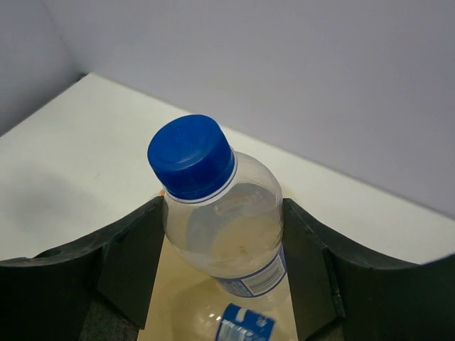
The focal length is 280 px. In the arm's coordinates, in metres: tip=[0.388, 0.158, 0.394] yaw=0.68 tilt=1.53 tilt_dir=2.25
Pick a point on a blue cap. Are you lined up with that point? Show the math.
Blue cap: at (192, 159)
Where the gripper would land, going straight down: (222, 204)
Offset right in the image ≈ -0.009 m
Offset up in the image ≈ -0.008 m, after correcting for the viewing angle (in raw pixels, the point is above the landing spot)
Image right, in the arm's axes = (cos(yaw), sin(yaw)) = (cos(0.68), sin(0.68)) = (0.778, 0.629)
Image up, in the arm's axes = (-sin(yaw), cos(yaw)) = (-0.629, 0.778)
Move = offset right · image right + offset up · image up = -0.009 · (0.778, 0.629) + (-0.008) · (-0.629, 0.778) = (-0.002, -0.012) m
Goal = tip + move = (0.388, 0.158) + (-0.002, -0.012) = (0.386, 0.146) m
Length of the move = √((-0.002)² + (-0.012)²) = 0.012 m
Lined up (within 0.02 m)? 0.012 < 0.02, so yes
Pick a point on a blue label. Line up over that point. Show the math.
Blue label: at (240, 325)
Where the gripper would land, going straight down: (222, 204)
Offset right in the image ≈ 0.011 m
Offset up in the image ≈ -0.013 m
Image right, in the arm's axes = (cos(yaw), sin(yaw)) = (cos(0.68), sin(0.68)) = (0.778, 0.629)
Image up, in the arm's axes = (-sin(yaw), cos(yaw)) = (-0.629, 0.778)
Move = offset right · image right + offset up · image up = 0.011 · (0.778, 0.629) + (-0.013) · (-0.629, 0.778) = (0.017, -0.003) m
Goal = tip + move = (0.388, 0.158) + (0.017, -0.003) = (0.405, 0.155) m
Length of the move = √(0.017² + (-0.003)²) = 0.017 m
Lined up already (within 0.02 m)? 0.017 < 0.02, so yes
